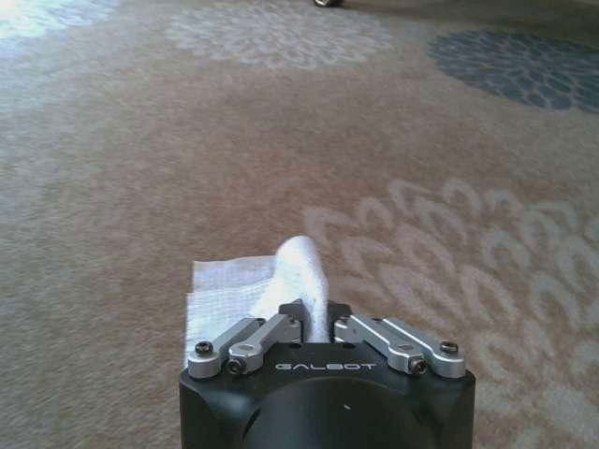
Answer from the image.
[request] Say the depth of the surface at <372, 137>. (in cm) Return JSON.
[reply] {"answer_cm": 43.4}
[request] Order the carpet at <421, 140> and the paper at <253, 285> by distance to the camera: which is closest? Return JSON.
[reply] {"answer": "paper"}
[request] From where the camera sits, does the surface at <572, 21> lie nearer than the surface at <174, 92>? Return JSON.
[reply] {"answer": false}
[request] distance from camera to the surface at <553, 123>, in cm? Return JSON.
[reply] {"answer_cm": 47.8}
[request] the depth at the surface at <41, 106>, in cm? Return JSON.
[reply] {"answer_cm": 46.4}
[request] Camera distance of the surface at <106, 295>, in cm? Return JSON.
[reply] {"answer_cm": 26.3}
